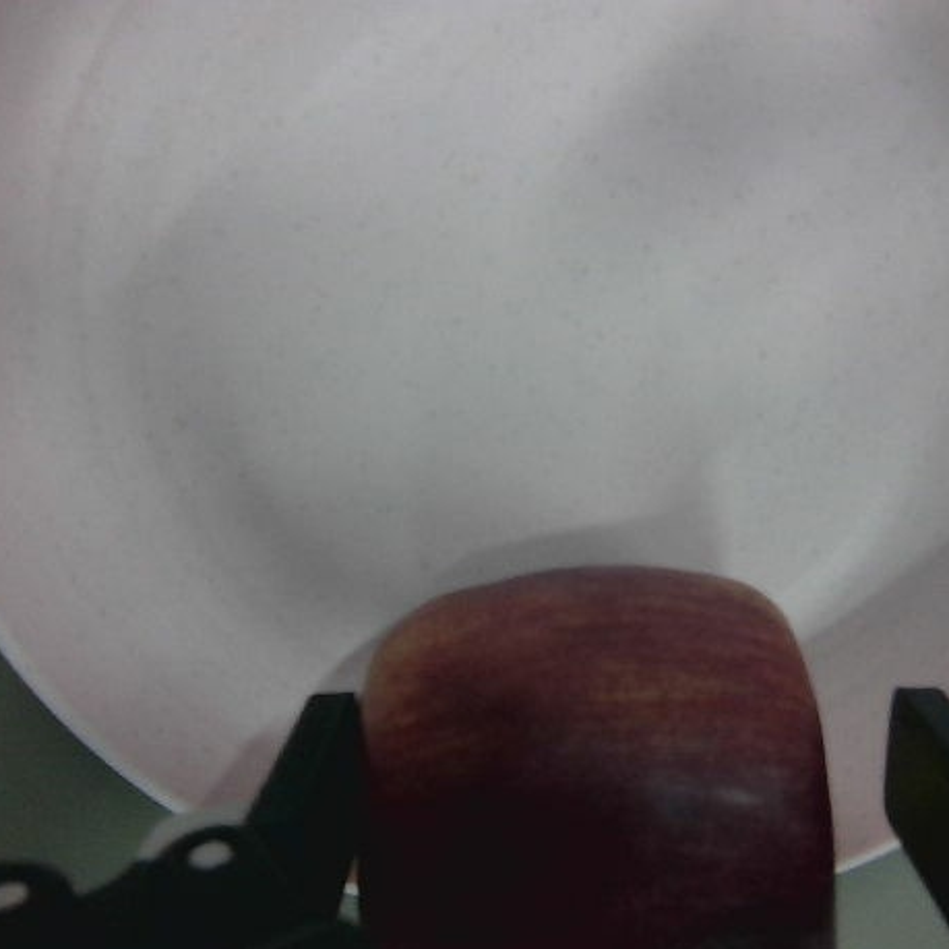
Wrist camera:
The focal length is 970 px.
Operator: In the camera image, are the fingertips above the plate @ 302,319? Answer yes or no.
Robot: No.
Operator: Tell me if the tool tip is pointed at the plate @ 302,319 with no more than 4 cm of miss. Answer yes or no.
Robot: no
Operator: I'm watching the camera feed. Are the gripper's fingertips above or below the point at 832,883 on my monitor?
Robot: The gripper's fingertips appear above the point at 832,883 in the 2D image.
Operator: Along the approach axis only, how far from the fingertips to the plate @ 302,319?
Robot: Close to 0.7 cm.
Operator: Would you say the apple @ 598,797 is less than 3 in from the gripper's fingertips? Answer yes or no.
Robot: yes
